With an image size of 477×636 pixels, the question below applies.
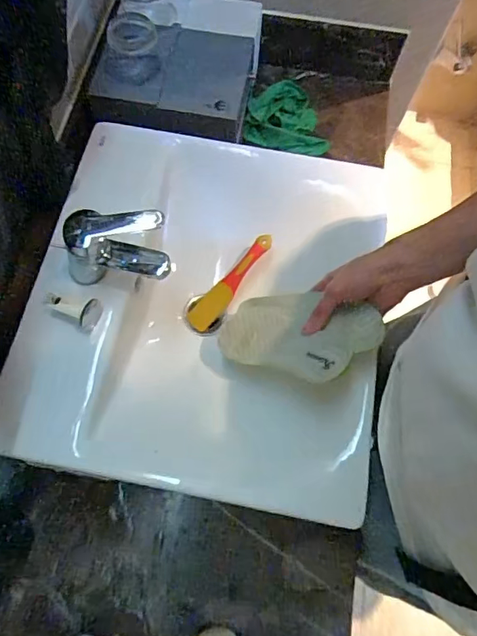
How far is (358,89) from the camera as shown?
2.947ft

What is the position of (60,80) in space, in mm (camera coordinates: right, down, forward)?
(-209, -278, 542)

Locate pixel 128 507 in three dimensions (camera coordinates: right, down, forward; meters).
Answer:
(-0.143, 0.243, 0.641)

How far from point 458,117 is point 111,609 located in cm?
161.1

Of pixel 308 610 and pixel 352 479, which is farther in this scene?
pixel 308 610

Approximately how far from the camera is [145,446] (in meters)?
0.544

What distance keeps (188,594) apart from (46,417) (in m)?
0.276

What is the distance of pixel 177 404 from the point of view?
0.595 meters

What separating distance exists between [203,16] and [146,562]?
32.38 inches

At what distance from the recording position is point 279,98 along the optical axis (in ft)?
2.617

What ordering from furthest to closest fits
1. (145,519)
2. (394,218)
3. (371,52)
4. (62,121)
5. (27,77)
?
(394,218)
(371,52)
(145,519)
(62,121)
(27,77)

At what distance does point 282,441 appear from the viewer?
595mm

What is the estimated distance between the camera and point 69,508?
24.65 inches

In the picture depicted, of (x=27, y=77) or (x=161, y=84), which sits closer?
(x=27, y=77)

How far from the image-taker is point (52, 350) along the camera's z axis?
56.4 cm

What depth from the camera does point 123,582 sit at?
605 millimetres

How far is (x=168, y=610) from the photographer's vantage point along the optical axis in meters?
0.593

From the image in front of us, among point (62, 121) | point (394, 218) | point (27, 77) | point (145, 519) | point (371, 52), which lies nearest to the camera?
point (27, 77)

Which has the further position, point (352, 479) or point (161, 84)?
point (161, 84)

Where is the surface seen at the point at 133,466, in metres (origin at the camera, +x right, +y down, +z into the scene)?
(-0.113, 0.158, 0.530)

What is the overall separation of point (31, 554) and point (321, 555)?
0.358 meters

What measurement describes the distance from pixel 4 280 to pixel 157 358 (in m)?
0.230

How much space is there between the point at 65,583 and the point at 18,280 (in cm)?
38.0
